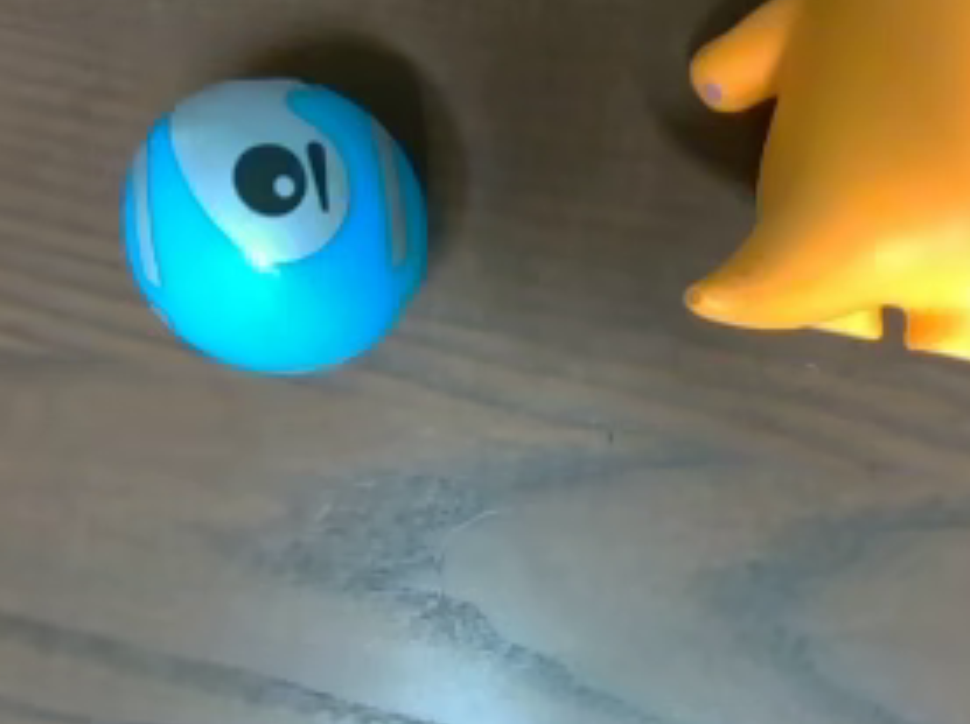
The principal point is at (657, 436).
The camera defines the axes x right, y up, z backward. What's the position of the yellow toy relative to it in centimeters?

5.0, 6.7, -20.6

in camera coordinates (x right, y up, z backward), what is the position of the blue ball? use centimeters.

-7.0, 4.2, -20.5

